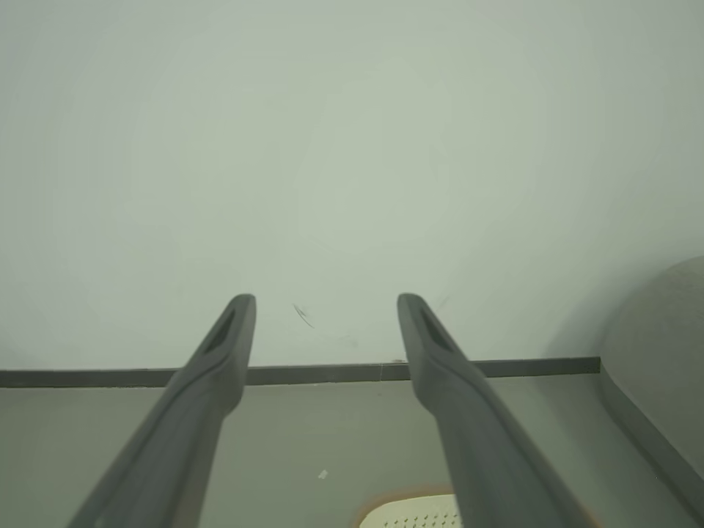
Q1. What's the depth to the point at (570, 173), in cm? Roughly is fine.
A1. 53cm

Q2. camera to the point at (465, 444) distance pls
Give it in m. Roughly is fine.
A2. 0.07m

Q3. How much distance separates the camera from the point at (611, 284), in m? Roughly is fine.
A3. 0.65m

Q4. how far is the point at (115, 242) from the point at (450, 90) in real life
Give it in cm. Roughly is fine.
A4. 53cm

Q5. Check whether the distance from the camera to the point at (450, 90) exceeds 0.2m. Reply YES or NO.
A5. YES

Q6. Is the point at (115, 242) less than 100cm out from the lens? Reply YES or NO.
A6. YES

